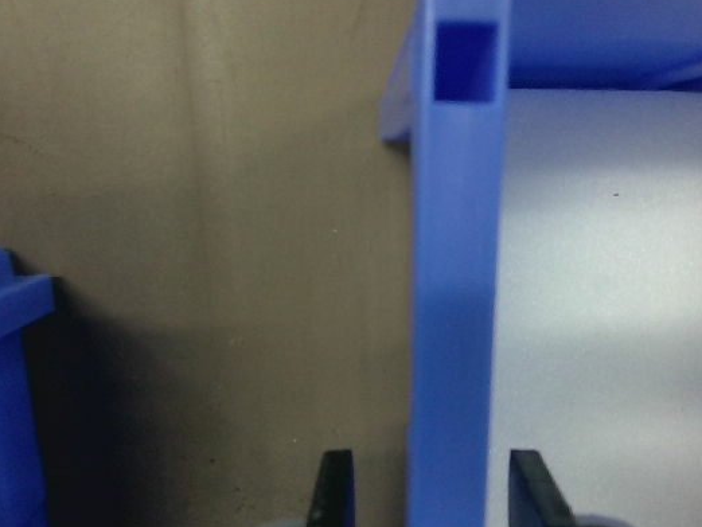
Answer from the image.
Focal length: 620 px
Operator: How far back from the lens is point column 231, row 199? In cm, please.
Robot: That's 21.5 cm.
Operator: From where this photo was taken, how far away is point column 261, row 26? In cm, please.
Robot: 20.5 cm.
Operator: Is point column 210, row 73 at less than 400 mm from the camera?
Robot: Yes
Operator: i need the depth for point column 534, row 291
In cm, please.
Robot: It's about 21.1 cm away.
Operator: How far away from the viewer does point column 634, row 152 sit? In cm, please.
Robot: That's 20.4 cm.
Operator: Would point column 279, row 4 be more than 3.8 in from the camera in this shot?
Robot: Yes
